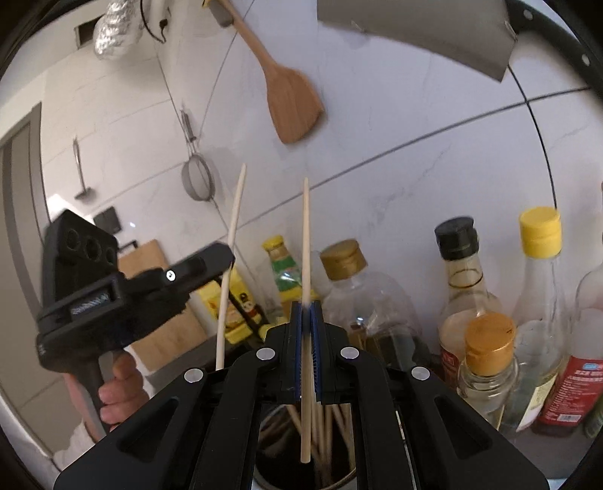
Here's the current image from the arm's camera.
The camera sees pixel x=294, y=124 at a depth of 25.9 centimeters.
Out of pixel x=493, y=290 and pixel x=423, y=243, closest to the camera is pixel x=493, y=290.
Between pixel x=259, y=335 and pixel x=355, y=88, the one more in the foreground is pixel x=355, y=88.
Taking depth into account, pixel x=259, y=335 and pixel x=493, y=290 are 59.4 centimeters apart.
